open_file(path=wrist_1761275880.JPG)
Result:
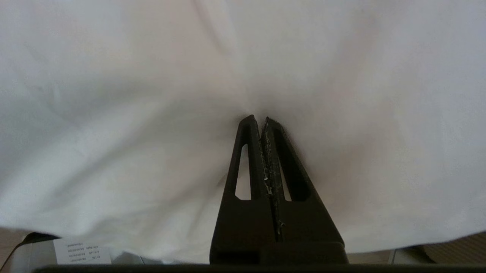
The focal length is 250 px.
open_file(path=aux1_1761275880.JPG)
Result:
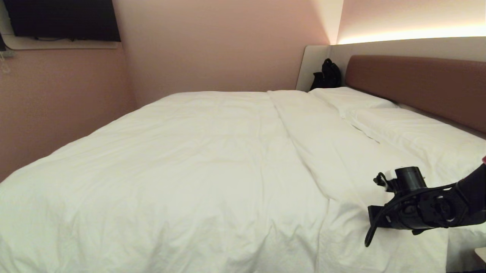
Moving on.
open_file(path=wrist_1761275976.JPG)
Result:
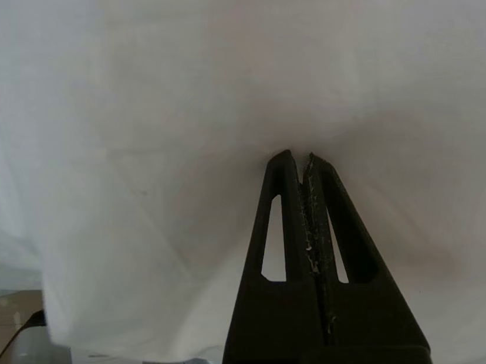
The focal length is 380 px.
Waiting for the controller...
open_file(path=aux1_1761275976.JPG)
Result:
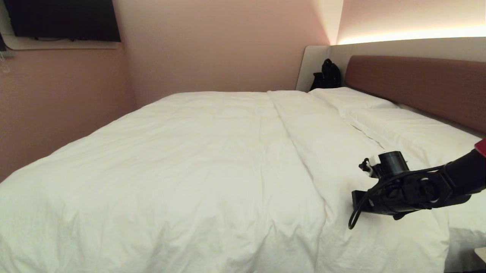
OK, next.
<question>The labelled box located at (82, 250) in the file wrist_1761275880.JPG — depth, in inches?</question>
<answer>19.0 inches</answer>
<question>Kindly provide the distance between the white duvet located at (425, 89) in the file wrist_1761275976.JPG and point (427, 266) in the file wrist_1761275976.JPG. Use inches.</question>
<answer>3.3 inches</answer>
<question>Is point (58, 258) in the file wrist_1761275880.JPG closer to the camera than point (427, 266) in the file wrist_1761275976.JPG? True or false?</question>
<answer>false</answer>
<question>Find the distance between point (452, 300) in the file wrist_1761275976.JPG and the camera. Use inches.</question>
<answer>6.5 inches</answer>
